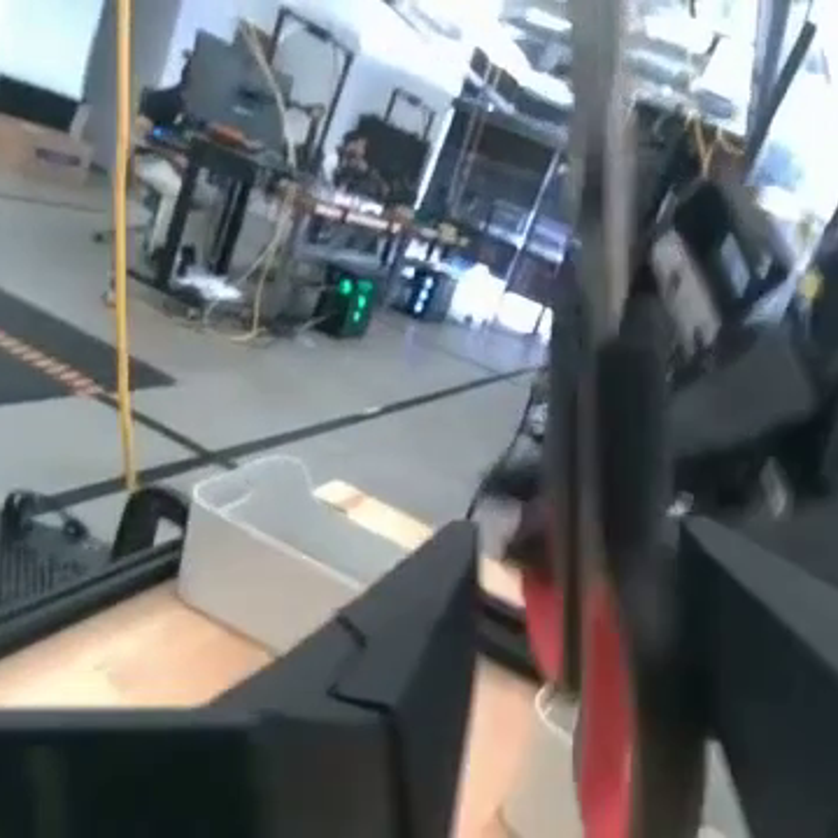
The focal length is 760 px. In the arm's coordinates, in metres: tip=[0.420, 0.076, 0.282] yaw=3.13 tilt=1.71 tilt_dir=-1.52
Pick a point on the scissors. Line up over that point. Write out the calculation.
Scissors: pixel (592, 443)
Spot straight below the gripper: (582, 557)
Error right in the image ≈ -0.007 m
Error up in the image ≈ -0.010 m (measured parallel to the ground, though from here the point appears above the landing spot)
Image right, in the arm's axes = (cos(yaw), sin(yaw)) = (cos(3.13), sin(3.13)) = (-1.000, 0.012)
Image up, in the arm's axes = (-sin(yaw), cos(yaw)) = (-0.012, -1.000)
Move = error right × image right + error up × image up = -0.007 × (-1.000, 0.012) + (-0.010) × (-0.012, -1.000) = (0.007, 0.010) m
New position = tip + move = (0.420, 0.076) + (0.007, 0.010) = (0.427, 0.086) m
Length of the move = √(0.007² + 0.010²) = 0.012 m
Lined up before the move (within 0.02 m)? 0.012 < 0.02, so yes
